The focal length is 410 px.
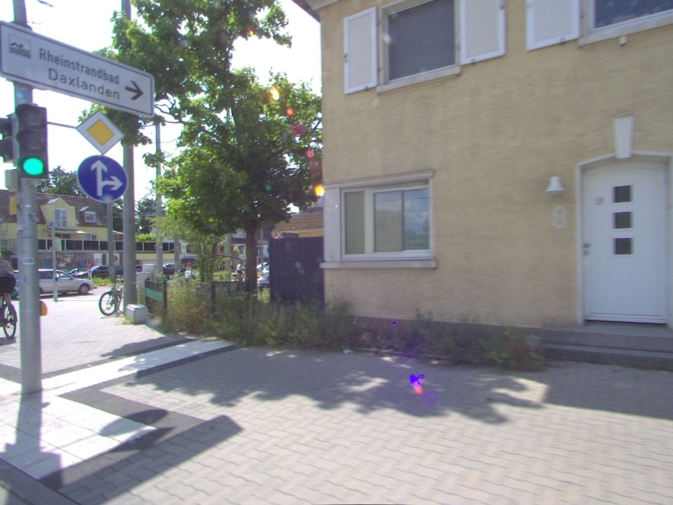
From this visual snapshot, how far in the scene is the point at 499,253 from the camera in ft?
20.1

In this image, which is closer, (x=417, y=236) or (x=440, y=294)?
(x=440, y=294)

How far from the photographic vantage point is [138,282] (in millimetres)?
13739

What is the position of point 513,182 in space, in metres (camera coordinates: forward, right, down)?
(5.99, 2.63, -1.00)

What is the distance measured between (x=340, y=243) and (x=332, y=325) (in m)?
1.60

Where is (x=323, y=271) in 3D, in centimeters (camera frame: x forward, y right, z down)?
(821, -24, 36)

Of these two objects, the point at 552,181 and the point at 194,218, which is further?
the point at 194,218

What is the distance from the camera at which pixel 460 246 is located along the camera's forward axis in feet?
21.1

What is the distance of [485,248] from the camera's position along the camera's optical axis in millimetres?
6222

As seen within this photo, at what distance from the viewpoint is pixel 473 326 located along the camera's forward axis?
5.75 metres

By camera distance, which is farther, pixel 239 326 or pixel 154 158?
pixel 154 158

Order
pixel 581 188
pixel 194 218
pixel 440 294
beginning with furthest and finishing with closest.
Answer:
pixel 194 218 > pixel 440 294 > pixel 581 188

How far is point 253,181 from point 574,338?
836cm

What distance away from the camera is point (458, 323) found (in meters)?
6.43

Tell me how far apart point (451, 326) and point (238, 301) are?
15.8ft

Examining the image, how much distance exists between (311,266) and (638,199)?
559 centimetres

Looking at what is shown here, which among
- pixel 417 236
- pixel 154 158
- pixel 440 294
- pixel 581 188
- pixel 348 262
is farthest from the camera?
pixel 154 158

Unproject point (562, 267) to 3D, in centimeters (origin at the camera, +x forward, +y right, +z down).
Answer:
(565, 319, 21)

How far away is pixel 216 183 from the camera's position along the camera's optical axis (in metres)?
9.29

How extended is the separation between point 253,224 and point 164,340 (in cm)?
447

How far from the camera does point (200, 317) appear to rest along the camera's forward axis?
827 centimetres

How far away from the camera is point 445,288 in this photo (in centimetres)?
656

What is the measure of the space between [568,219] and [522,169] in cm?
94
